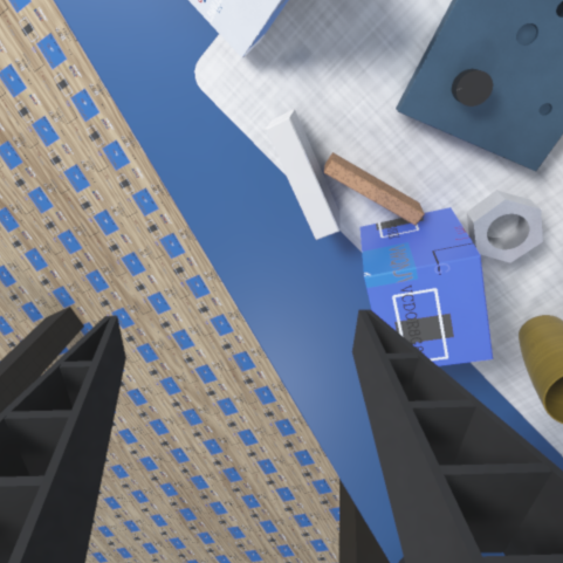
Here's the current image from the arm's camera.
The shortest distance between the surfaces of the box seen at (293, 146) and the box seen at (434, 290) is 2 cm.
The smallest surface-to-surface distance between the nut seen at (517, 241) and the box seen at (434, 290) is 1 cm.
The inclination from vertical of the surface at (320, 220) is 90 degrees.
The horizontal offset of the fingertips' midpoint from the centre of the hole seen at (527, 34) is 14 cm.
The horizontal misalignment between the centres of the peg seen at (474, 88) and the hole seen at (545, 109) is 5 cm.
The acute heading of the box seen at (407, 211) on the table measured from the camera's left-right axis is 30 degrees.
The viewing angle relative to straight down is 28 degrees.
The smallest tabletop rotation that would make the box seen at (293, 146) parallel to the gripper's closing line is 64 degrees.
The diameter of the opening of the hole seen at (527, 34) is 1 cm.
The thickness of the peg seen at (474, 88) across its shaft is 2 cm.
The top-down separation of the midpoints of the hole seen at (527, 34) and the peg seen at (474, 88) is 4 cm.
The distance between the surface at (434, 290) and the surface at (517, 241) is 9 cm.
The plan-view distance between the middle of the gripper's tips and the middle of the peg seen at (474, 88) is 11 cm.
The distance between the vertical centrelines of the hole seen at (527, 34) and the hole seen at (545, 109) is 4 cm.
